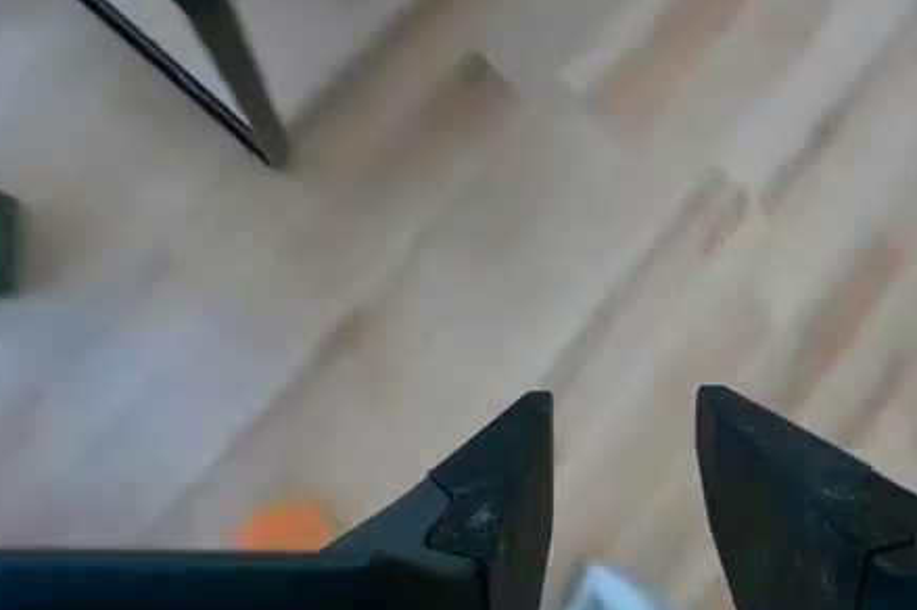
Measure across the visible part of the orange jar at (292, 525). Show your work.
True size ≈ 3.9 cm
Opposite edges: (243, 525), (335, 525)
Size in the image = 335 - 243 = 92 px
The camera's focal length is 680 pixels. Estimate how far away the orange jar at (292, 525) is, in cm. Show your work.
Depth = focal length · true size / size in the image = 680 · 3.9 / 92 = 28.8 cm
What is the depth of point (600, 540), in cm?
34.5
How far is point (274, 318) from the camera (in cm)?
30.0
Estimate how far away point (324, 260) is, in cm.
30.7
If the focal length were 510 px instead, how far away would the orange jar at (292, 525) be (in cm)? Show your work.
Depth = focal length · true size / size in the image = 510 · 3.9 / 92 = 21.6 cm
